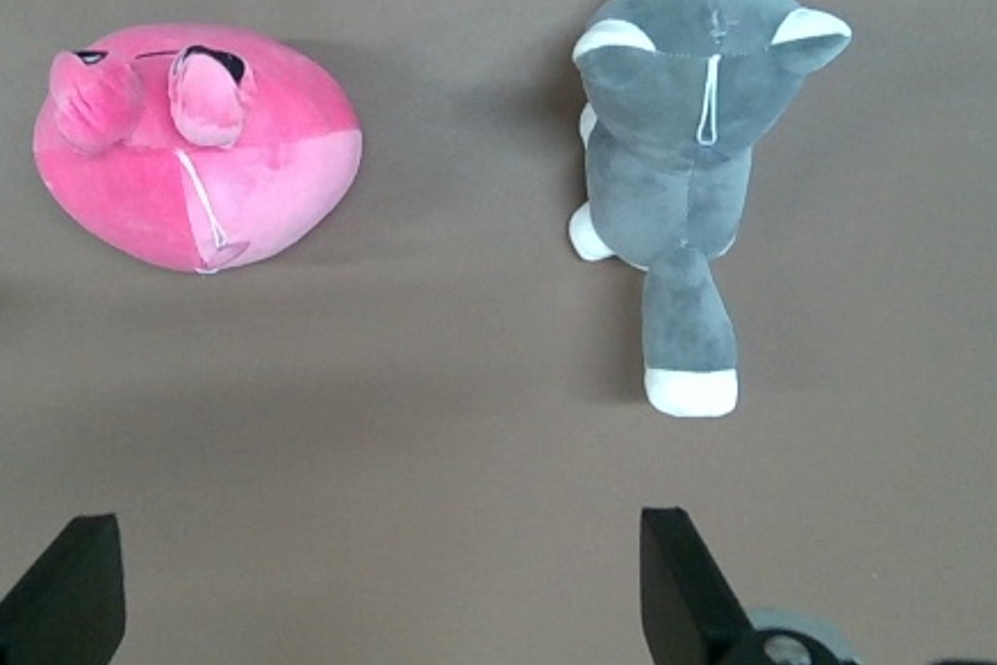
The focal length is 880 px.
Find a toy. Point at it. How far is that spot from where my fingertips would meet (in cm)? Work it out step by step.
Where the fingertips would meet: at (382, 527), depth ≈ 16.4 cm
Toy: at (199, 144), depth ≈ 43.7 cm
Ahead = object depth − fingertip depth = 43.7 − 16.4 = 27.3 cm
Right of the fingertips ≈ -10.9 cm
Down from the fingertips ≈ -9.0 cm
Distance = √(ahead² + right² + down²) = √(27.3² + (-10.9)² + (-9.0)²) = 30.7 cm
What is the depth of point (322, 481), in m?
0.629
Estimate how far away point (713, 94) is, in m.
0.452
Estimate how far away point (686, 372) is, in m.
0.505
